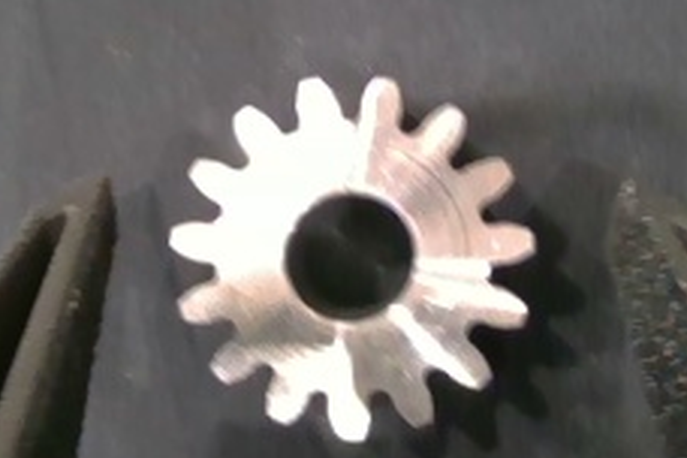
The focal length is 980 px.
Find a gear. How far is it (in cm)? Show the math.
Location: (329, 323)
Edge pixels: (249, 165), (489, 375)
Apparent size = sqrt((489 - 249)^2 + (375 - 165)^2) = 319 px
Actual size: about 3.8 cm
Depth = focal length * actual size / apparent size = 980 * 3.8 / 319 = 11.7 cm
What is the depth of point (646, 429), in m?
0.136
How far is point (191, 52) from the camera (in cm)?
14.1
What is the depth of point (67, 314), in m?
0.097
